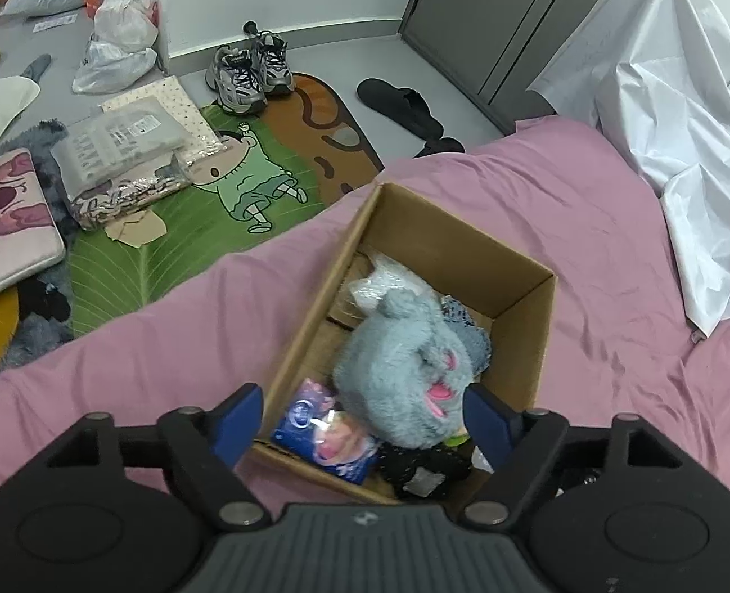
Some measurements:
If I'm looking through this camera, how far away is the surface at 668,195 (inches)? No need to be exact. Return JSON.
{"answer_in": 21}
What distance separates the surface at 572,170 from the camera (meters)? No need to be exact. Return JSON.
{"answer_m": 0.50}
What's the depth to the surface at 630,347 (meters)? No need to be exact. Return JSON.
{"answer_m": 0.39}
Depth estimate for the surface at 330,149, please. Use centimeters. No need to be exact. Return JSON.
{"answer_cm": 100}
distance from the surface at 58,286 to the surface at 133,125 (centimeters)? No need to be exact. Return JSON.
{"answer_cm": 41}
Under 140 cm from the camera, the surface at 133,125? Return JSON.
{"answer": true}
